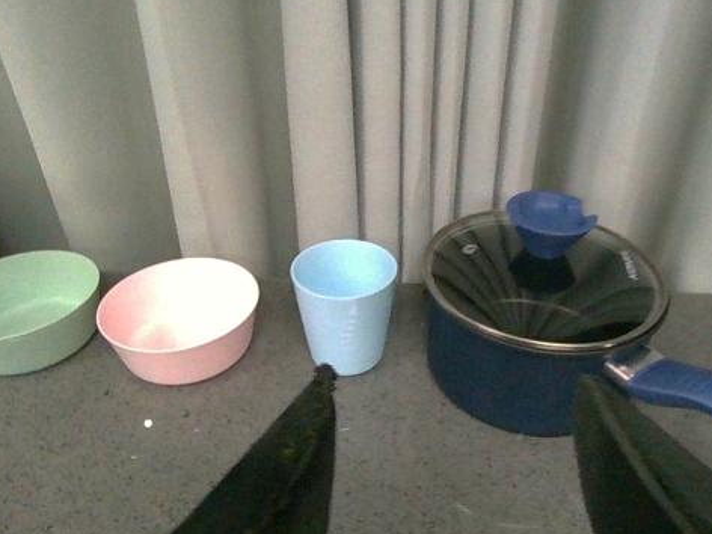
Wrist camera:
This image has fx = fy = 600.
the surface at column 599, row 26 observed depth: 437 mm
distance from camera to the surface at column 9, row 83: 508 mm
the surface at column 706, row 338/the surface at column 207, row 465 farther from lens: The surface at column 706, row 338
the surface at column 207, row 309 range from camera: 523 mm
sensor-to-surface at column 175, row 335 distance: 507 mm
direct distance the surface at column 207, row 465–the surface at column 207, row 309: 163 mm
